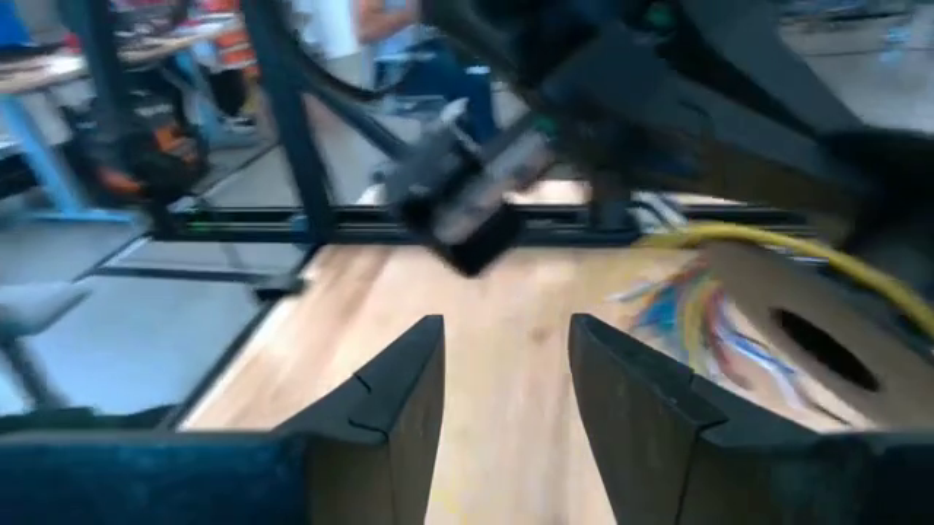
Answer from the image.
The spool at (848, 350) sideways from the fingers: how far?

7.2 cm to the right

